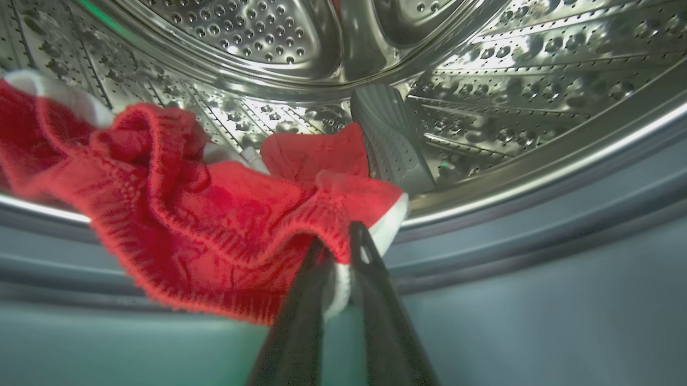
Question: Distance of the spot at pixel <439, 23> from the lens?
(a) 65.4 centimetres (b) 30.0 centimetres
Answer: (b)

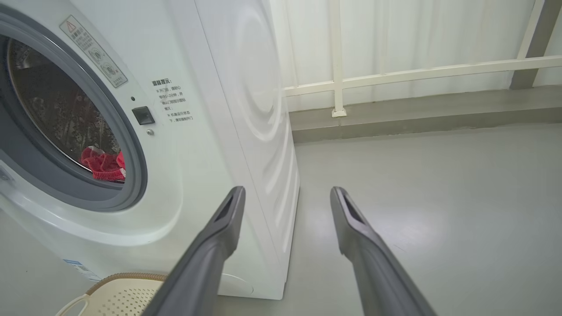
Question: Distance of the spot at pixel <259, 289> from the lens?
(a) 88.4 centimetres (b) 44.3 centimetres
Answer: (b)

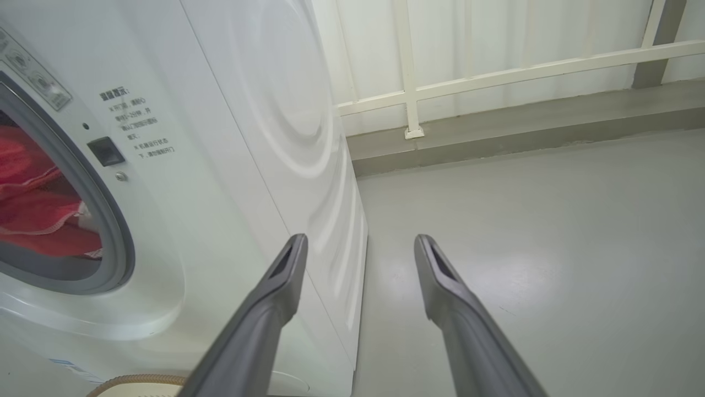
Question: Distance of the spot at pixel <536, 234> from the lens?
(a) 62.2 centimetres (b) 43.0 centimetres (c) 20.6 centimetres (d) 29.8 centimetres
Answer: (a)

